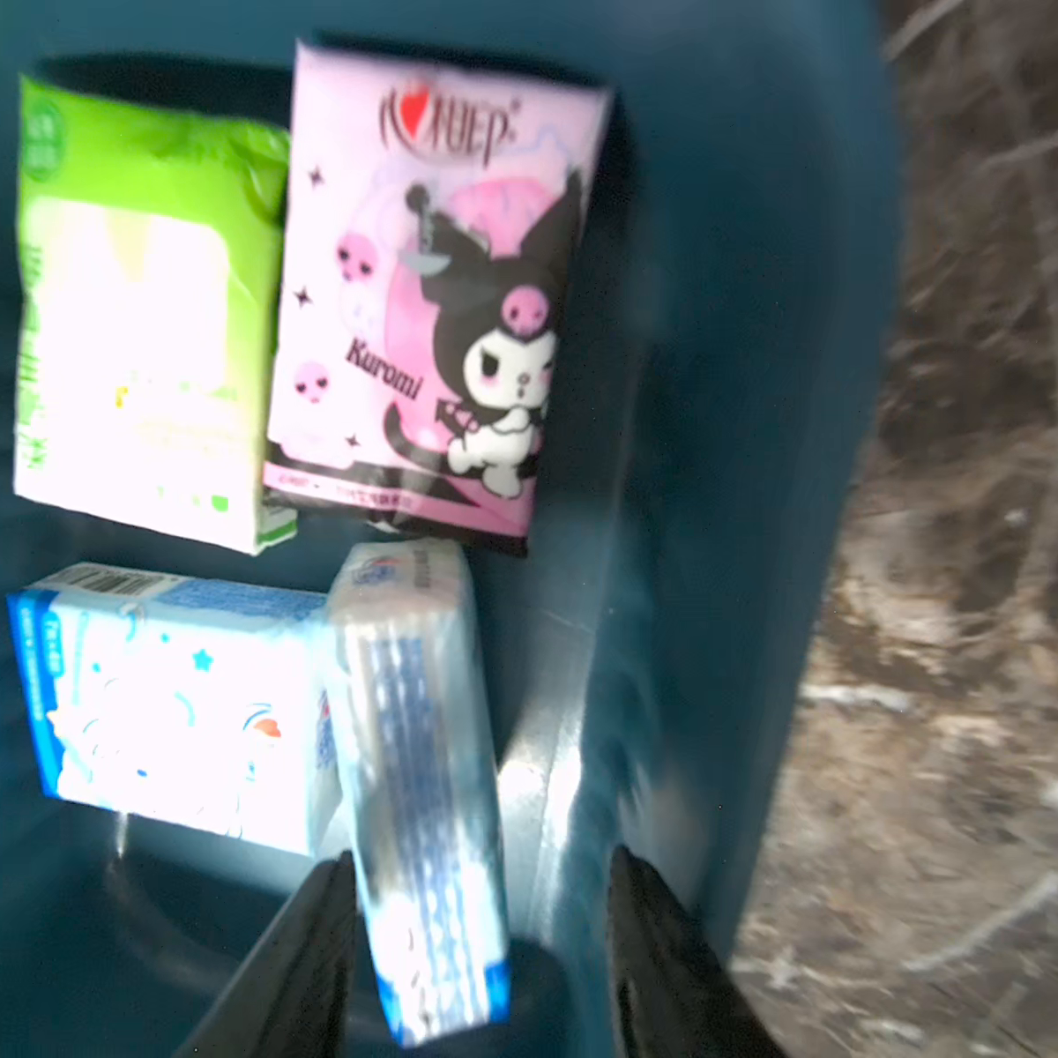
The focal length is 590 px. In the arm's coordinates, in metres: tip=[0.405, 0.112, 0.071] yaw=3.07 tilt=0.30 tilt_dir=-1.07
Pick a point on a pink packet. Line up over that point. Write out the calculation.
Pink packet: pixel (443, 163)
Going straight down, the gripper lands at: (491, 819)
Error right in the image: about -0.011 m
Error up in the image: about 0.105 m
Image right, in the arm's axes = (cos(yaw), sin(yaw)) = (cos(3.07), sin(3.07)) = (-0.997, 0.072)
Image up, in the arm's axes = (-sin(yaw), cos(yaw)) = (-0.072, -0.997)
Move = error right * image right + error up * image up = -0.011 * (-0.997, 0.072) + 0.105 * (-0.072, -0.997) = (0.003, -0.105) m
Goal = tip + move = (0.405, 0.112) + (0.003, -0.105) = (0.408, 0.007) m
Length of the move = sqrt(0.003^2 + (-0.105)^2) = 0.105 m
Lined up before the move (within 0.02 m)? 0.105 >= 0.02, so no
